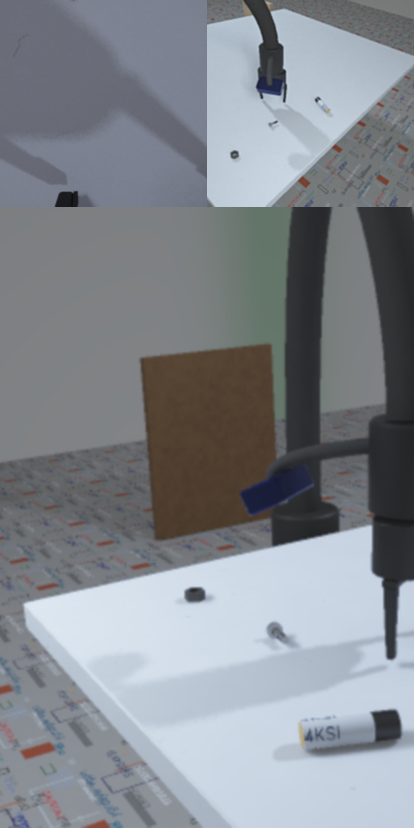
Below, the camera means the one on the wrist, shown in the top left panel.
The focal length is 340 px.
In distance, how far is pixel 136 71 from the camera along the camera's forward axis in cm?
13.7

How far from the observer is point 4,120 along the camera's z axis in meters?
0.14

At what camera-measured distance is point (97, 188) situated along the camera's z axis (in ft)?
0.52

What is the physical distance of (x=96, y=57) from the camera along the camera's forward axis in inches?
5.27

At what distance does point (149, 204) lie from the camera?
164 mm

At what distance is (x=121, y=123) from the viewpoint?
5.75 inches

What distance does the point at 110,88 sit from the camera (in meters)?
0.14

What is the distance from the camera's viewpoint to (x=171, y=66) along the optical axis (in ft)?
0.45

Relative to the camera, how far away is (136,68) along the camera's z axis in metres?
0.14
